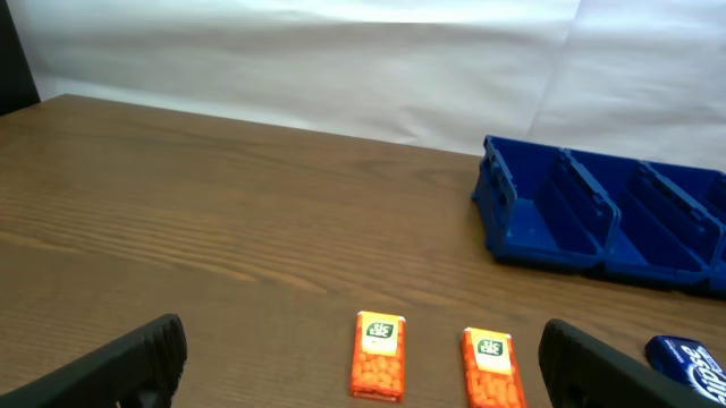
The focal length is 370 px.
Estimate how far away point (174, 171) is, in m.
0.464
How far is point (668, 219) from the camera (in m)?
0.399
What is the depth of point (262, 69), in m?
0.588
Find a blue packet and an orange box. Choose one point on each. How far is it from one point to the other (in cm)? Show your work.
Blue packet: at (678, 357), depth: about 27.6 cm
Orange box: at (379, 355), depth: about 26.2 cm
Offset across the image: about 22.7 cm
Depth offset = 27.6 - 26.2 = 1.4 cm
Distance = sqrt(offset across the image^2 + depth offset^2) = sqrt(22.7^2 + 1.4^2) = 22.7 cm
